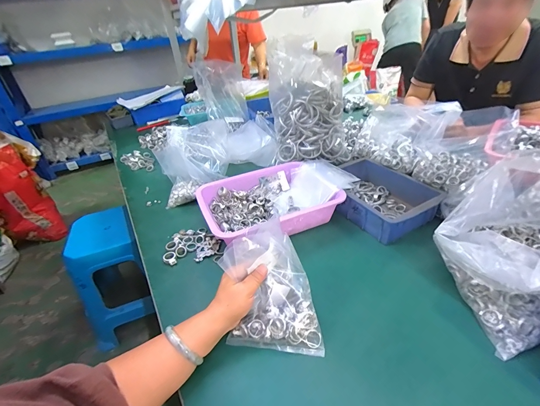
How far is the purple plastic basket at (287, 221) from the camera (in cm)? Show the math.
Edges: (207, 224), (344, 191)
True span ≈ 33.9 cm
Span in the image = √((344 - 207)² + (224 - 191)²) = 141 px
Focal length ≈ 270 px
Depth = focal length · true span / span in the image = 270 · 33.9 / 141 = 64.9 cm
